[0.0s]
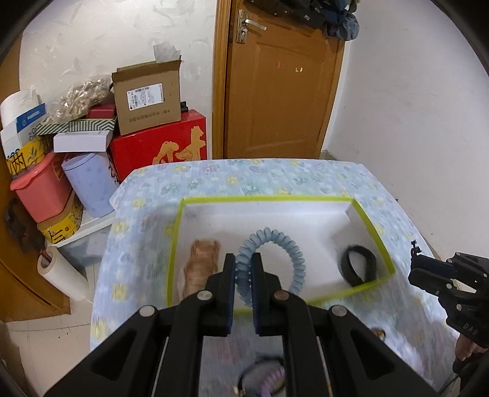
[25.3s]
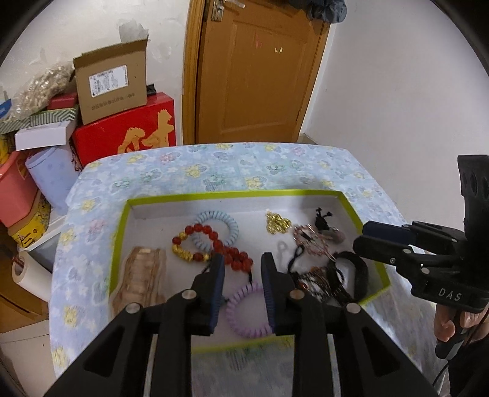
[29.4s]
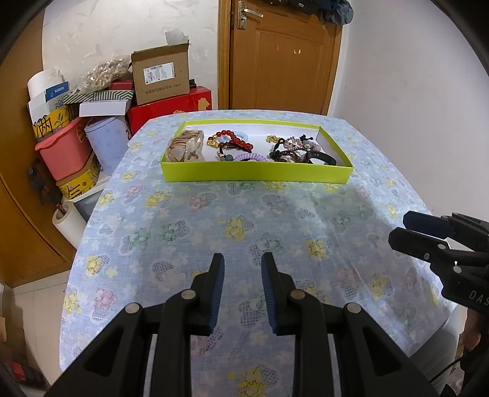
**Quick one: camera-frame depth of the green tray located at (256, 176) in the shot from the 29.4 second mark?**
25.0 cm

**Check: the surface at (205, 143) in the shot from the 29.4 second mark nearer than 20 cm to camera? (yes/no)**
no

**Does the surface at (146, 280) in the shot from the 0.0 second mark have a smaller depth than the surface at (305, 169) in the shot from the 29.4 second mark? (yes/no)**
yes

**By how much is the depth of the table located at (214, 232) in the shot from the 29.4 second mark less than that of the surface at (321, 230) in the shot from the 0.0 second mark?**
6.9 cm

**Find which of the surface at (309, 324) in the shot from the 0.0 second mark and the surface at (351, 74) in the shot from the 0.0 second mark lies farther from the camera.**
the surface at (351, 74) in the shot from the 0.0 second mark

